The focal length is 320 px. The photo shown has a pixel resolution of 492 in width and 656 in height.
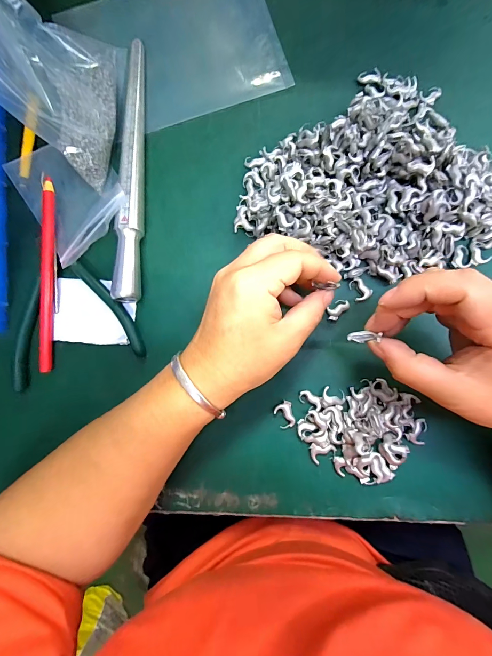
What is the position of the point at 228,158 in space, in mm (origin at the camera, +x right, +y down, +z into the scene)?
(-16, -153, 287)

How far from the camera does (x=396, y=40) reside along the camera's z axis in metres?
0.290

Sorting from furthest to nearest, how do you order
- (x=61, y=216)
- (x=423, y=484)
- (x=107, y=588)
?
1. (x=107, y=588)
2. (x=61, y=216)
3. (x=423, y=484)

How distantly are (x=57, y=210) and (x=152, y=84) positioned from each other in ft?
0.489

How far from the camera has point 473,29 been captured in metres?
0.289

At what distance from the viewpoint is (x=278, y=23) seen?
0.977 ft

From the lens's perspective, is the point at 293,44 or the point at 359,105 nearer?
the point at 359,105

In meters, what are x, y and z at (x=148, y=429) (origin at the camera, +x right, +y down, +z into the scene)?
(-0.061, 0.063, 0.199)

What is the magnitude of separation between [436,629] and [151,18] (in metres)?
0.556

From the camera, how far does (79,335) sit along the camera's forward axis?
281 millimetres

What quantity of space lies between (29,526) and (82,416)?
98 millimetres

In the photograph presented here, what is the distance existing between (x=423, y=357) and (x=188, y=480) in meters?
0.202

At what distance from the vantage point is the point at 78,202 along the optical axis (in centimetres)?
29.1

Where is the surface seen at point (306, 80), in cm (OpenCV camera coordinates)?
(5.5, -22.5, 28.9)

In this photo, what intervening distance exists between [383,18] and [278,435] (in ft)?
1.276

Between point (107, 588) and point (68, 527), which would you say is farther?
point (107, 588)

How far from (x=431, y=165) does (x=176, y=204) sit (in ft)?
0.694

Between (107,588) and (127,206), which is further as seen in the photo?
(107,588)

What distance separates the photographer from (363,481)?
0.246 meters

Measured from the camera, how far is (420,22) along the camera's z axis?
29.3 cm

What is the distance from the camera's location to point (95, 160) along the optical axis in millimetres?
271

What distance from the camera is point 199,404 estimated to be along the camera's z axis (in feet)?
0.650

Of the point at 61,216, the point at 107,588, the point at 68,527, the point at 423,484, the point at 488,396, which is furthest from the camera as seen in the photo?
the point at 107,588
